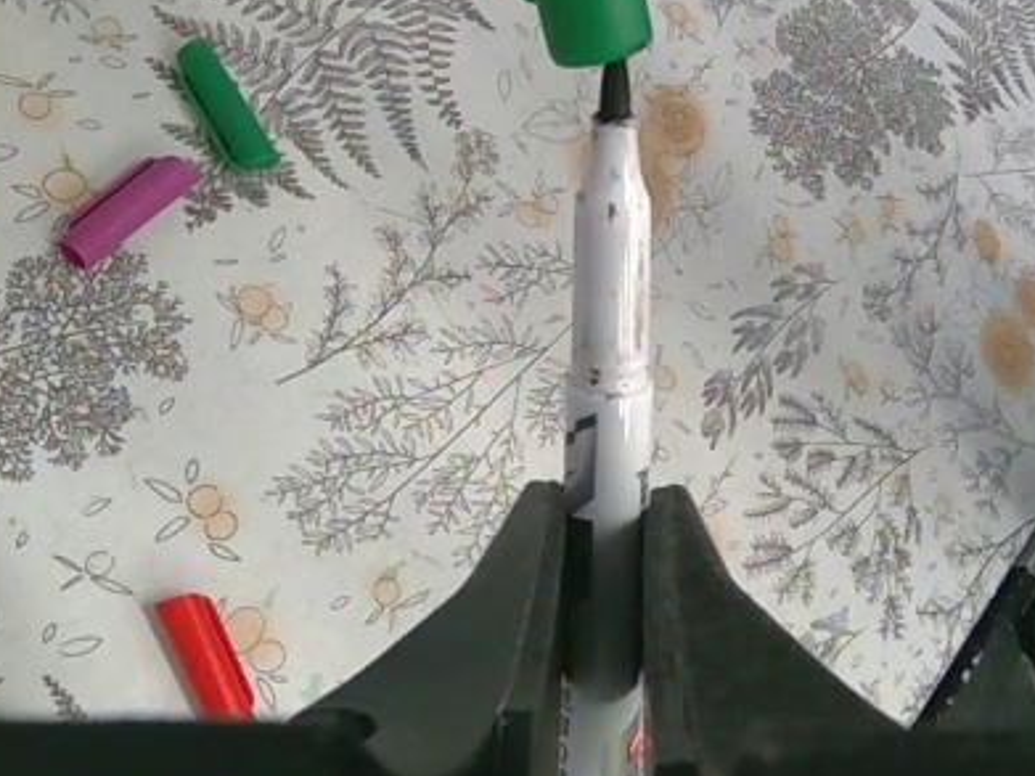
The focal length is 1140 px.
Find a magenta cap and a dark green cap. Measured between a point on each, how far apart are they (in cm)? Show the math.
Magenta cap: pixel (123, 210), depth ≈ 31.3 cm
Dark green cap: pixel (226, 101), depth ≈ 33.9 cm
Difference in the image plane ≈ 4.1 cm
Depth difference = 33.9 - 31.3 = 2.6 cm
Straight-line distance = sqrt(difference in the image plane^2 + depth difference^2) = sqrt(4.1^2 + 2.6^2) = 4.9 cm
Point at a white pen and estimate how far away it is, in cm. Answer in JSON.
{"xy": [612, 292], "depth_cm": 11.8}
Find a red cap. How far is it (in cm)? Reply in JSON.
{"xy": [205, 655], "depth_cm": 29.5}
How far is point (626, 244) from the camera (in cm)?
11.8
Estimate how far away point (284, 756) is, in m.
0.033
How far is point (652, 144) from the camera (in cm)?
44.6
